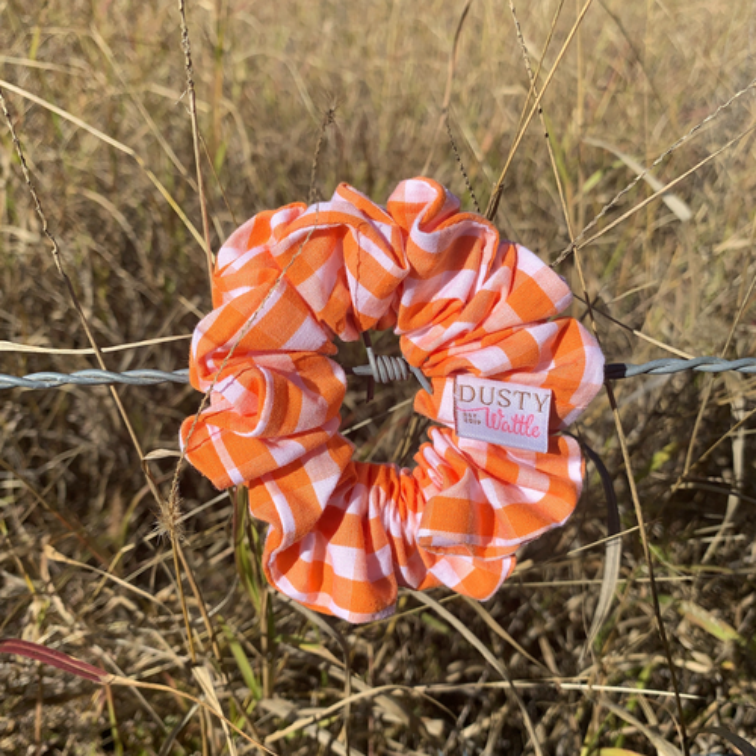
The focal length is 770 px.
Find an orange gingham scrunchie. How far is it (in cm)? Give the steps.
Pixel: (306, 393)
Endpoints: (345, 185), (418, 587)
Size in pixels = √((418 − 345)² + (587 − 185)²) = 409 px
Physical size ≈ 11.1 cm
Distance = focal length × physical size / size in pixels = 770 × 11.1 / 409 = 20.9 cm
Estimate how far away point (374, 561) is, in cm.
22.1
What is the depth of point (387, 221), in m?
0.20
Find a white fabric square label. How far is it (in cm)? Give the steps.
Pixel: (502, 413)
Endpoints: (454, 398), (548, 427)
Size in pixels = √((548 − 454)² + (427 − 398)²) = 98 px
Physical size ≈ 2.7 cm
Distance = focal length × physical size / size in pixels = 770 × 2.7 / 98 = 21.2 cm
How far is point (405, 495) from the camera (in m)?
0.23
